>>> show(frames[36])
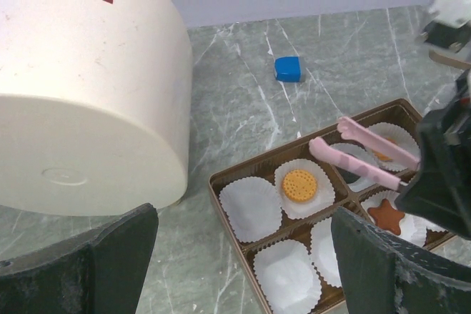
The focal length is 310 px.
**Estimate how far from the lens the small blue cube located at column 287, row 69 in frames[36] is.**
520 mm.

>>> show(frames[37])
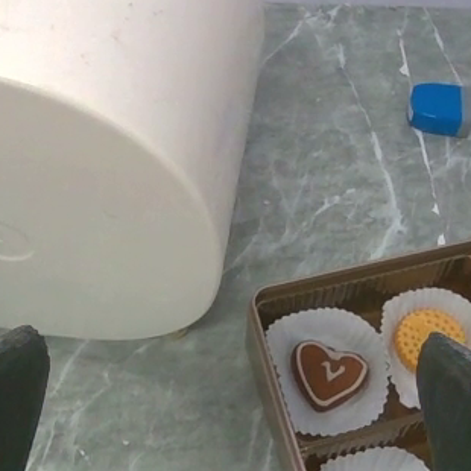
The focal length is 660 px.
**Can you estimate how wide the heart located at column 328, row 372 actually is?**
46 mm.

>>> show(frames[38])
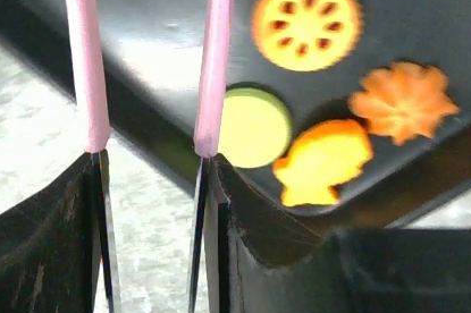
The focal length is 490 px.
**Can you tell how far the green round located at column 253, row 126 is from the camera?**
246 mm.

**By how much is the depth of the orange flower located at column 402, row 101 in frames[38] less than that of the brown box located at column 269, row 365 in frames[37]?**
171 mm.

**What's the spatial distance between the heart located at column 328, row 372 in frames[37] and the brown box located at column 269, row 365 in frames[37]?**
51 mm.

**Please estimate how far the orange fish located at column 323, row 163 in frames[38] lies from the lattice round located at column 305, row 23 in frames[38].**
70 mm.

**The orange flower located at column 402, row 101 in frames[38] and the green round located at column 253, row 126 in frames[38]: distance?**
69 mm.

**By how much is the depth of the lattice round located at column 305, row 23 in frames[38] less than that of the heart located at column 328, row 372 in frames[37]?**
209 mm.

